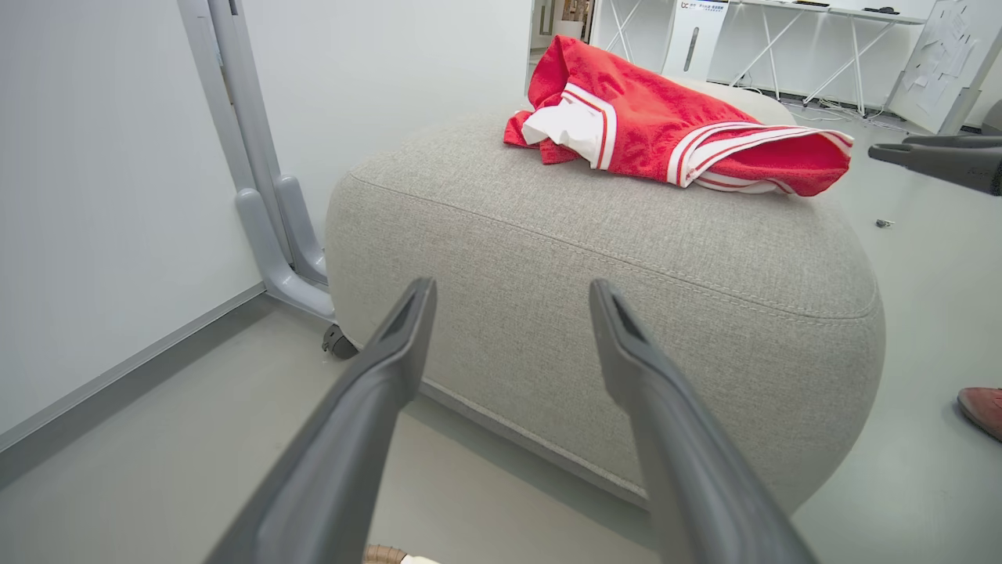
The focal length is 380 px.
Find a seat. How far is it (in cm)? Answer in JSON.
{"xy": [610, 259], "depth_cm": 29.5}
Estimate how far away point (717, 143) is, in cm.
33.2
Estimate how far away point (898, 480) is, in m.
0.477
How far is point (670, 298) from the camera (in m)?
0.277
